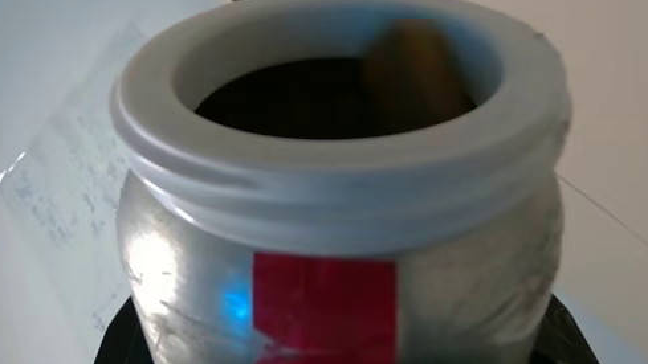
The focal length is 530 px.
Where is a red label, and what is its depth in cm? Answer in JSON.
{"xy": [325, 309], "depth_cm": 6.0}
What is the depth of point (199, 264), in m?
0.065
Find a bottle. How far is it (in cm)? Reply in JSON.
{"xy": [329, 278], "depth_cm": 6.0}
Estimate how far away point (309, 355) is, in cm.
6.1
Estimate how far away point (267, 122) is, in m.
0.094
